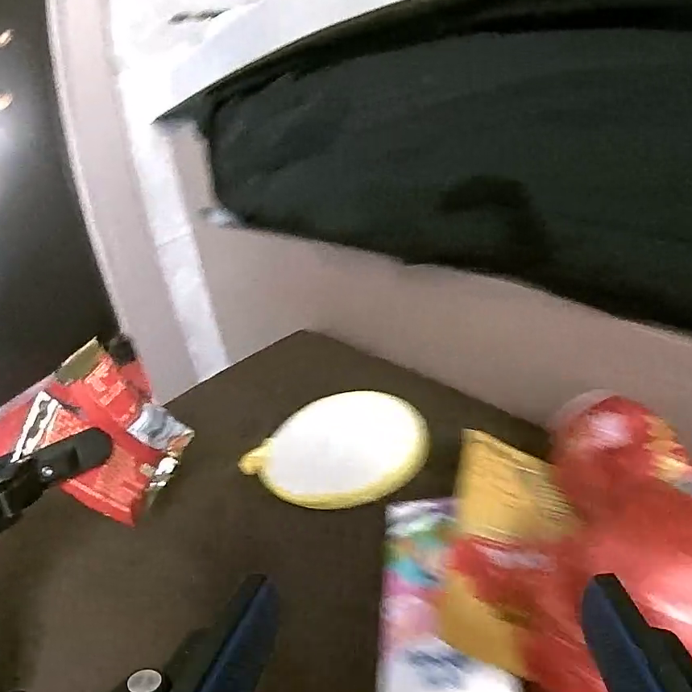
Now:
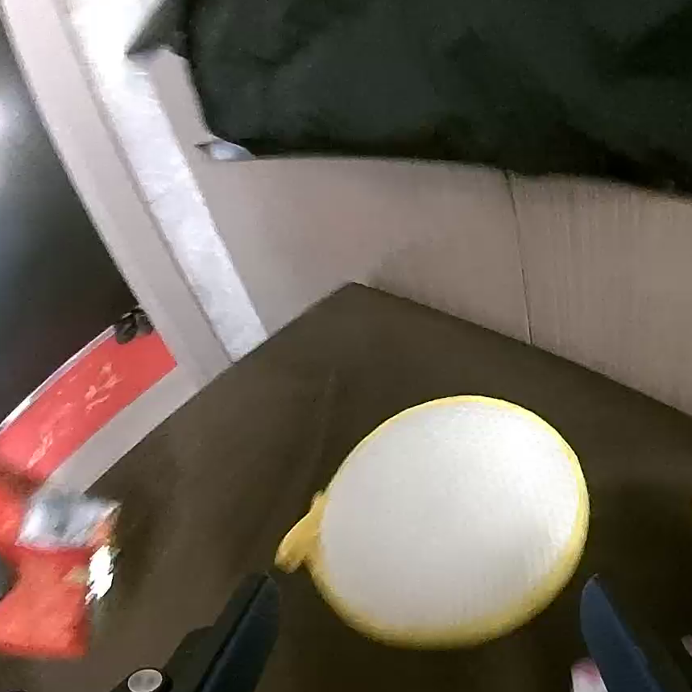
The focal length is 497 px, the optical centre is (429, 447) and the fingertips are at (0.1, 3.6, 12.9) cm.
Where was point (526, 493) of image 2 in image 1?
[392, 436]
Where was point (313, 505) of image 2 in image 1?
[264, 443]
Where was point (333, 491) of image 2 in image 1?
[277, 437]
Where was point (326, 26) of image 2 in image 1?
[309, 154]
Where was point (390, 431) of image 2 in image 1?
[314, 409]
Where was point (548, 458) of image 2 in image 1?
[405, 421]
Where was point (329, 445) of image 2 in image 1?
[275, 421]
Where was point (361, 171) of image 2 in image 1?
[316, 249]
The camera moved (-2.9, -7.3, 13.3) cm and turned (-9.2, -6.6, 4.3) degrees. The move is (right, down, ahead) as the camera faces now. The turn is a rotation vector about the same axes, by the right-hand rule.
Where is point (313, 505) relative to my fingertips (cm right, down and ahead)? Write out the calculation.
Match in image 1: (264, 443)
Lens distortion: small
With the camera's turn undone = (264, 443) rotated by (9.2, 6.6, -4.3) degrees = (321, 374)
Shift in y = 374 − 505 = -131 px
Pixels from centre = 374 − 447 = -73 px
Depth = (focal length × move down − pixels from centre × move ahead) / shift = (497 × (-7.3) − (-73) × 13.3) / (-131) = (-3628.1 − (-970.9)) / (-131) = -2657.2 / (-131) = 20.3 cm
Right of the camera = (x − centre x) × depth / focal length = (313 − 429) × 20.3 / 497 = -4.7 cm
Down from the camera = (y − centre y) × depth / focal length = (505 − 447) × 20.3 / 497 = 2.4 cm
Offset = (right, down, depth) − fingertips = (-4.7, 2.4, 20.3) − (0.1, 3.6, 12.9) = (-4.8, -1.2, 7.4) cm
Between the fingers? no
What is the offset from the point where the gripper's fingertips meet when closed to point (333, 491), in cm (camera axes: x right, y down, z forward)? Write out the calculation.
Match in image 1: (277, 437)
Lens distortion: small
With the camera's turn undone = (277, 437) rotated by (9.2, 6.6, -4.3) degrees = (333, 367)
Shift in y = 367 − 491 = -124 px
Pixels from centre = 367 − 447 = -80 px
Depth = (focal length × move down − pixels from centre × move ahead) / shift = (497 × (-7.3) − (-80) × 13.3) / (-124) = (-3628.1 − (-1064)) / (-124) = -2564.1 / (-124) = 20.7 cm
Right of the camera = (x − centre x) × depth / focal length = (333 − 429) × 20.7 / 497 = -4.0 cm
Down from the camera = (y − centre y) × depth / focal length = (491 − 447) × 20.7 / 497 = 1.8 cm
Offset = (right, down, depth) − fingertips = (-4.0, 1.8, 20.7) − (0.1, 3.6, 12.9) = (-4.1, -1.8, 7.8) cm
Between the fingers? no
